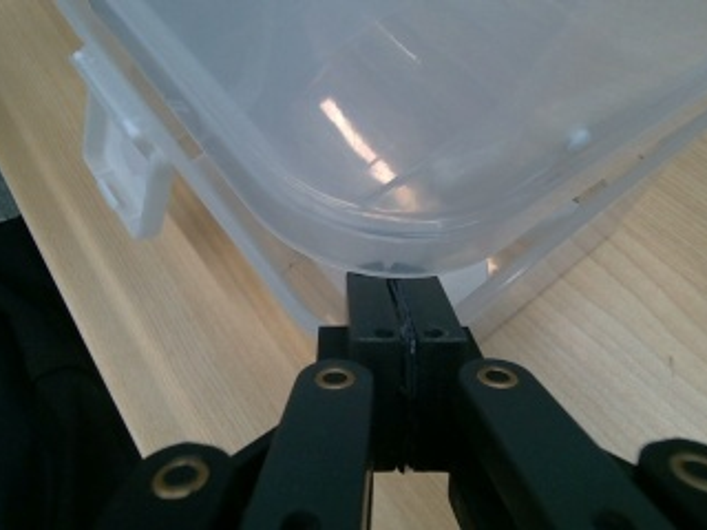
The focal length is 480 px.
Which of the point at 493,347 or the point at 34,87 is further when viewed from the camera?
the point at 34,87

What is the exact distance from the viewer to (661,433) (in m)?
0.21

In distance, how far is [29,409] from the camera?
25.2 centimetres

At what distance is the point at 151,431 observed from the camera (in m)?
0.23

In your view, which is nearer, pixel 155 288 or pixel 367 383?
pixel 367 383

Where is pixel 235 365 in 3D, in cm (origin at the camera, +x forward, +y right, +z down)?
(23.9, -5.9, 5.0)

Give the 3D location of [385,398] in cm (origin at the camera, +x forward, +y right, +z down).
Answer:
(8.0, 0.5, 2.2)

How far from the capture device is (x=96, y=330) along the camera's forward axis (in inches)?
10.05

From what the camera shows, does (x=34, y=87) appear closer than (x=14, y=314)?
No

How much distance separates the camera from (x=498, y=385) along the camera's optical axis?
7.0cm

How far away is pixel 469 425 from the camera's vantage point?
67 millimetres

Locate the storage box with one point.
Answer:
[456, 100]

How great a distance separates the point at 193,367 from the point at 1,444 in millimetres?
103

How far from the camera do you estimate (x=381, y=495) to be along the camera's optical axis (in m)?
0.21

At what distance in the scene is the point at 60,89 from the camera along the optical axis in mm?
340

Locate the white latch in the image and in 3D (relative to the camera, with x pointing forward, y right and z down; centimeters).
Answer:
(118,166), at (22.6, -11.2, -4.7)

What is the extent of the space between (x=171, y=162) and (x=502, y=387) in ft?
0.53

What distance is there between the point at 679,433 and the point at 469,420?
193 mm

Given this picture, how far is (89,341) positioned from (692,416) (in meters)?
0.29

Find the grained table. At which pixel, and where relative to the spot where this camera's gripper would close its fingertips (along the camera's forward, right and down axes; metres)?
(697, 288), offset (0.120, 0.159, 0.005)
